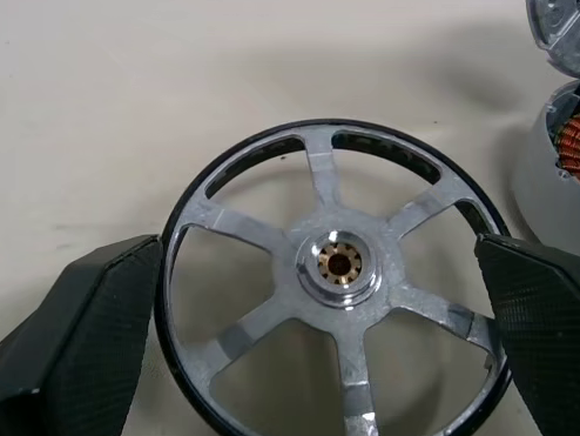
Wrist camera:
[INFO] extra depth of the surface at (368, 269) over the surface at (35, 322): 44 mm
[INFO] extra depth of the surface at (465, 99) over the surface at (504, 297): 95 mm
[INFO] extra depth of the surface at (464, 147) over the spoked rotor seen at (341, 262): 60 mm
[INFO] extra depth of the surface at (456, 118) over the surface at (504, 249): 89 mm
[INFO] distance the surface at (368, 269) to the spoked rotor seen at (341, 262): 7 mm
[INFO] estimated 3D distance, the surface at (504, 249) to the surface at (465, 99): 114 mm
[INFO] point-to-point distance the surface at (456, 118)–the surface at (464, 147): 15 mm
